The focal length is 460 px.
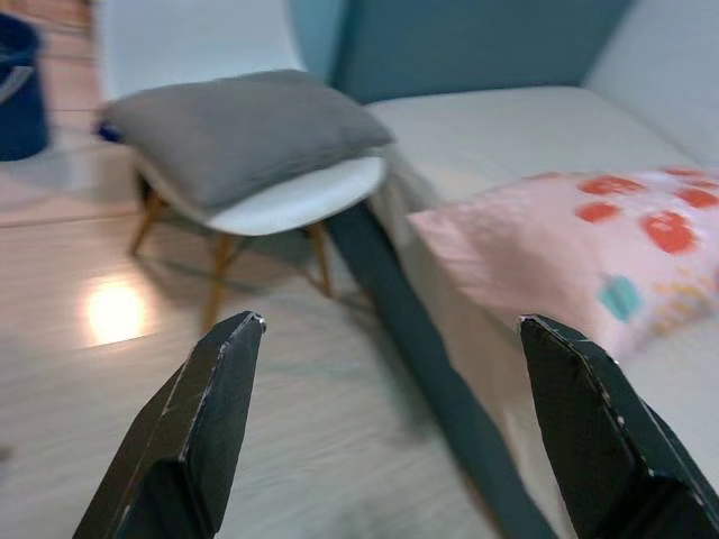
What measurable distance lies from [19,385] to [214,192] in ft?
1.899

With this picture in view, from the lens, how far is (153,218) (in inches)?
39.80

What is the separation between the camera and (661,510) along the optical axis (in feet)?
0.222

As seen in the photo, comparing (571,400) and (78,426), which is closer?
(571,400)

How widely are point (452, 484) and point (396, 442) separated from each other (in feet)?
0.454

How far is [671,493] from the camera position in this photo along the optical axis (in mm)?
65

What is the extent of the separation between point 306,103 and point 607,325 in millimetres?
594

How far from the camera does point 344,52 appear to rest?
40.72 inches

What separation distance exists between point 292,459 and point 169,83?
0.737 meters

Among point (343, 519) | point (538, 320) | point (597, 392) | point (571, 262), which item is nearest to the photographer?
point (597, 392)

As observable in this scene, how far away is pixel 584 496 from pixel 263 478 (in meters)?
0.876

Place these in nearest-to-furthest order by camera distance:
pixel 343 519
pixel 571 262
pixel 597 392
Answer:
pixel 597 392
pixel 571 262
pixel 343 519

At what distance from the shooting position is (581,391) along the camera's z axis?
3.27 inches

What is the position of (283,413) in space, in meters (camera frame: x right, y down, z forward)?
(-0.155, 0.302, 0.943)

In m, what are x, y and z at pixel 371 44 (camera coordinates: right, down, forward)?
(0.027, -0.492, 1.014)

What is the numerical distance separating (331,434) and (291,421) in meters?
0.087

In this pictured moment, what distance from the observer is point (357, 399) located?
101.4 centimetres

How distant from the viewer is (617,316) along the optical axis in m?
0.563

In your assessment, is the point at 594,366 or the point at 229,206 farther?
the point at 229,206

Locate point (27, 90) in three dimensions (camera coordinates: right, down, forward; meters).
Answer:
(-0.812, -0.432, 1.128)

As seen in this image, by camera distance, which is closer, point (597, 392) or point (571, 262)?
point (597, 392)

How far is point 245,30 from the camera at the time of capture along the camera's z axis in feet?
2.882

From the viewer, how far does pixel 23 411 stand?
83.6cm
